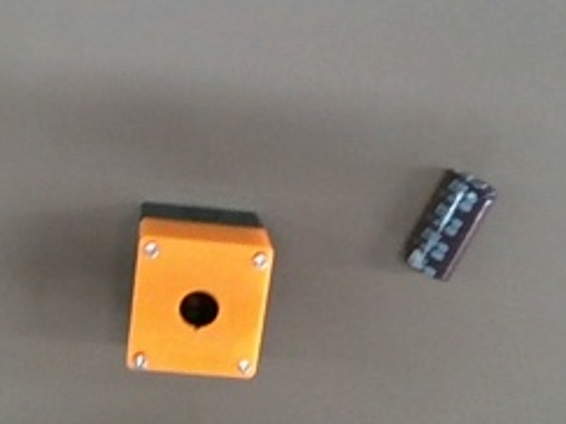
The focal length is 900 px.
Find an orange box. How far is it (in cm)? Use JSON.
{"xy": [201, 290], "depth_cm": 48.8}
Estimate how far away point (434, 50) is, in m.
0.518
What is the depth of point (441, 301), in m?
0.563
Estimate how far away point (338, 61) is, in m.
0.517
